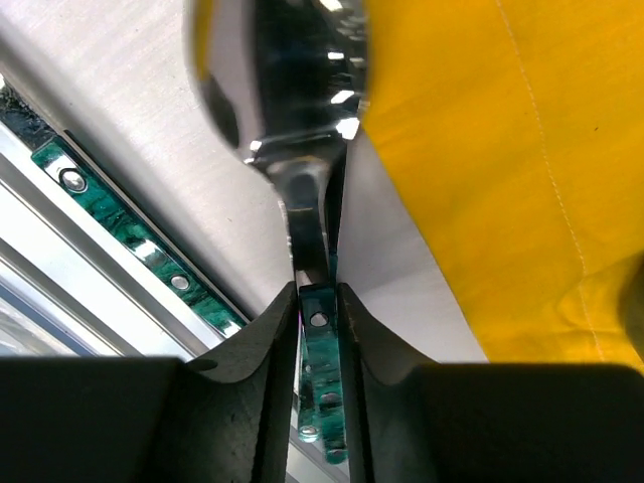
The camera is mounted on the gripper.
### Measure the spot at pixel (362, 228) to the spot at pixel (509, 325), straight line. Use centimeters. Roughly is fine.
7 centimeters

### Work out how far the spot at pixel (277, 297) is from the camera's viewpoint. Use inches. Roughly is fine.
5 inches

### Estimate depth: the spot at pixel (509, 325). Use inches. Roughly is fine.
6 inches

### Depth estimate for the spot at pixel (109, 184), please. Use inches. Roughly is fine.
5 inches

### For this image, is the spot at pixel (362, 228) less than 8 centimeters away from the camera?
no

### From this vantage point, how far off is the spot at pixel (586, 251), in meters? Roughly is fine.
0.13 meters

